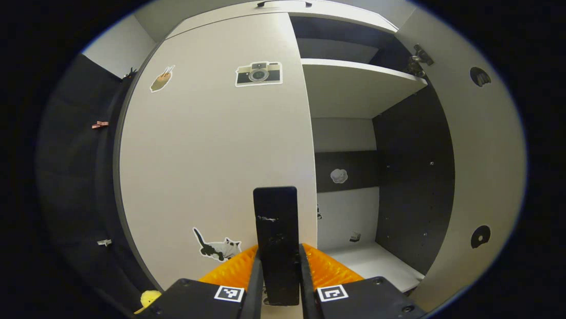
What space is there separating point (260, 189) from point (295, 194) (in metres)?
0.025

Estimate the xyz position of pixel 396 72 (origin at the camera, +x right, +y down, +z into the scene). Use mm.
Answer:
(195, -177, 197)

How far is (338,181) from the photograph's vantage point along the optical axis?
18.15 inches

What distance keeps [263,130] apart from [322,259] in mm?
133

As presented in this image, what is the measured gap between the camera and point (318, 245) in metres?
0.449

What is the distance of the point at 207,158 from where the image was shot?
5.96 inches

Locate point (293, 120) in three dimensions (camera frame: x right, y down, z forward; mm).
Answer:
(10, -42, 153)

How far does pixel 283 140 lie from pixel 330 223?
16.08 inches

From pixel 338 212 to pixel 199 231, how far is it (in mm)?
413

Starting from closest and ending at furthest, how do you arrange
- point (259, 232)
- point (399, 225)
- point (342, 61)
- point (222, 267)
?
point (222, 267) < point (259, 232) < point (342, 61) < point (399, 225)

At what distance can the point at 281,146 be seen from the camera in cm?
15.1

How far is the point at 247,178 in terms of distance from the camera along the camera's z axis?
15.0cm

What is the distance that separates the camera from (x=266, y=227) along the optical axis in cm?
11.0

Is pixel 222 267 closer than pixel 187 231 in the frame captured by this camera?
Yes

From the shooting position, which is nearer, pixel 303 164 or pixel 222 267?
pixel 222 267

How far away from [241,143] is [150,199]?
140 mm

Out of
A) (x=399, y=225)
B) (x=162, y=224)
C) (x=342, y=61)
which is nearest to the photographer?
(x=162, y=224)

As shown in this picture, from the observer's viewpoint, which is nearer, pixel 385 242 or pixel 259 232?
pixel 259 232

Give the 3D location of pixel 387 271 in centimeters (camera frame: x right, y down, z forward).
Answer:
(25.8, 30.2, 25.1)

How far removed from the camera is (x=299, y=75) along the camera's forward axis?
0.158m

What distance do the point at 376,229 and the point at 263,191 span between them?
0.522 metres

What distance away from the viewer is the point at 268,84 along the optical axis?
157 mm

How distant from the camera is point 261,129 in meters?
0.153
